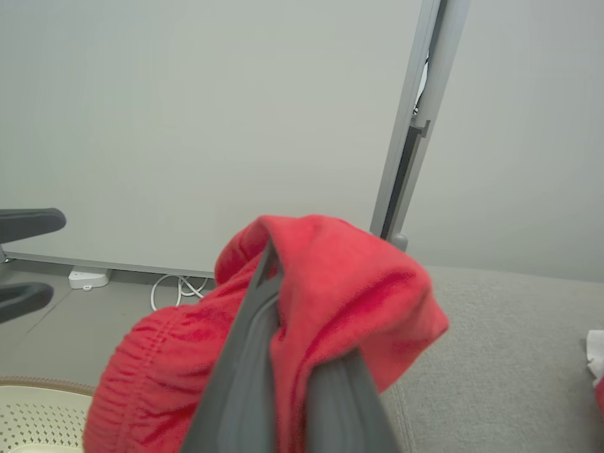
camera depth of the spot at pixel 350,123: 23.8 inches
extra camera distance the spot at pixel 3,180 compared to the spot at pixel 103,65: 4.5 inches
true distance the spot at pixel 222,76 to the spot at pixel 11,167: 21.2 inches
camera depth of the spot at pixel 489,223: 27.9 inches
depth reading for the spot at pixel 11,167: 25.7 inches
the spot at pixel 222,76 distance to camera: 22.2 inches
